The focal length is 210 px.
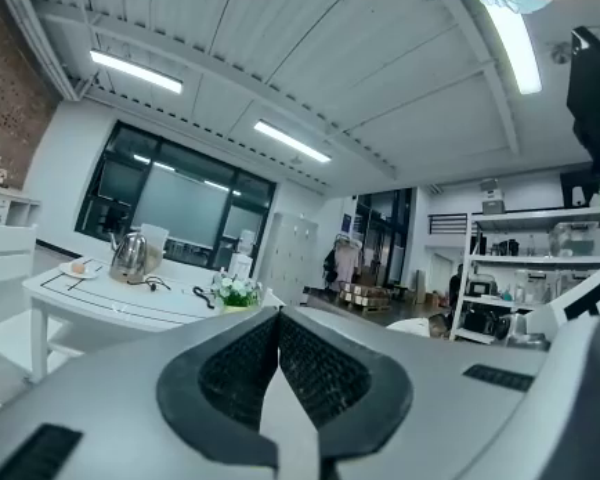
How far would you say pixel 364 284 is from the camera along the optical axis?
543.3 centimetres

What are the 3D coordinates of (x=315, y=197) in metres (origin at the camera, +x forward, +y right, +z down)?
(4.945, 0.392, -1.020)

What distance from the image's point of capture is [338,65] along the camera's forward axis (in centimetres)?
158.1

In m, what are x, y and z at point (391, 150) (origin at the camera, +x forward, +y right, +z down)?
(2.862, 1.418, -1.309)

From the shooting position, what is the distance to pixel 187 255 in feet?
12.23

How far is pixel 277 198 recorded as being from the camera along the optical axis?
14.513 feet

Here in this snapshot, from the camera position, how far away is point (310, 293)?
15.262ft

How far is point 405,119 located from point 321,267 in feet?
12.07

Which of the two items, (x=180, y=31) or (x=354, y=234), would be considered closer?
(x=180, y=31)

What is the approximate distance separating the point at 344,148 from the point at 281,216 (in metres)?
1.77

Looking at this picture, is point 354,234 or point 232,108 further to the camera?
point 354,234

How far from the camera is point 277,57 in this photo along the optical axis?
1.58 meters

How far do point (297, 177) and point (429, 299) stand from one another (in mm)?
7888

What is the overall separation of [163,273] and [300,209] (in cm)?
311.6

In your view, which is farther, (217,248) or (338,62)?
(217,248)

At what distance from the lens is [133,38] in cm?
108.3

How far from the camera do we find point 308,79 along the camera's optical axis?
183.2cm

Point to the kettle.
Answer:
[127,255]
